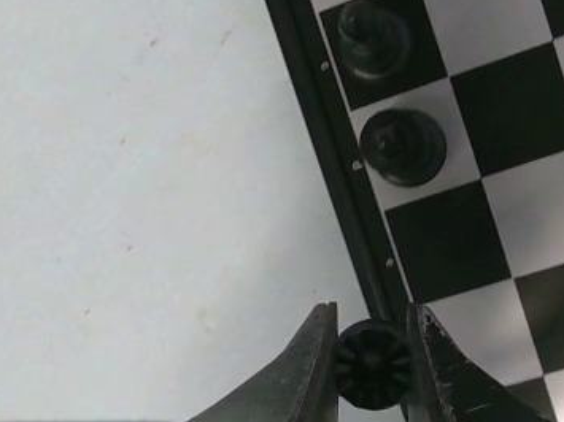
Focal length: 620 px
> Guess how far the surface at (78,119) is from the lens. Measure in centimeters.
about 26.6 centimeters
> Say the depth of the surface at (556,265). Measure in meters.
about 0.196 meters
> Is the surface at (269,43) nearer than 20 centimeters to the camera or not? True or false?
false
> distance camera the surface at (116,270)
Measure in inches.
about 10.4 inches
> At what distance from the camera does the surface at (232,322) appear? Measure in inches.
about 9.9 inches
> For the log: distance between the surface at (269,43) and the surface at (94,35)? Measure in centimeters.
about 7.1 centimeters
